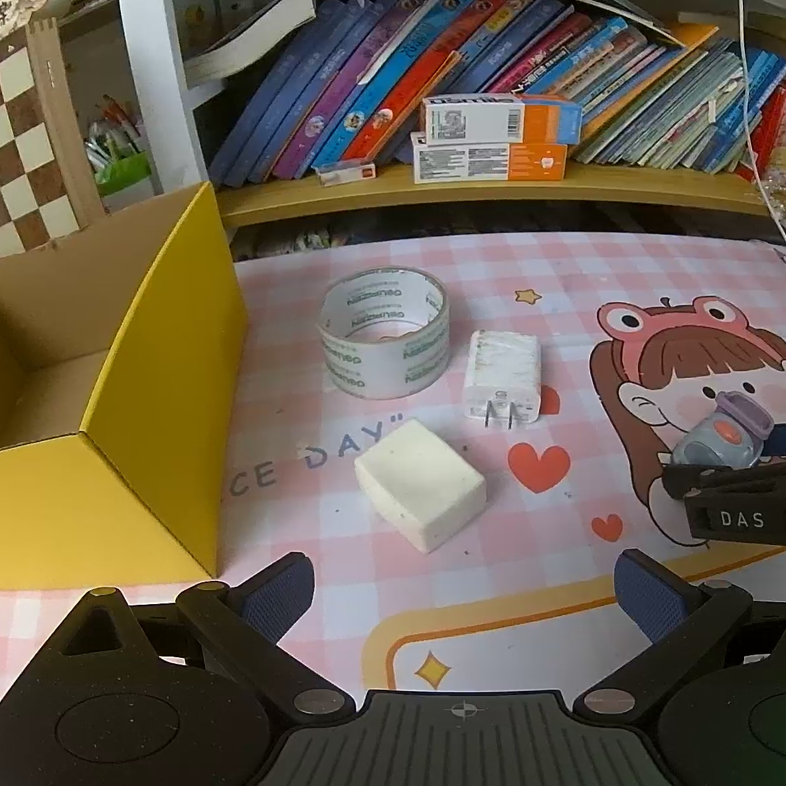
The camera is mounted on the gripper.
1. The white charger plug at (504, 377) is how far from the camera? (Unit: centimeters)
27.1 cm
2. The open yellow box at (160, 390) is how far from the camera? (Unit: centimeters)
18.6 cm
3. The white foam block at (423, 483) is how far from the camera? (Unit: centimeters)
22.3 cm
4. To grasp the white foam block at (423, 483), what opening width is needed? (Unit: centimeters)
5.8 cm
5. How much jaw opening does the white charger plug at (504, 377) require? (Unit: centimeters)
4.2 cm
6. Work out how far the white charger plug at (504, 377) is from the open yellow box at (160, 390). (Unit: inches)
6.9 in
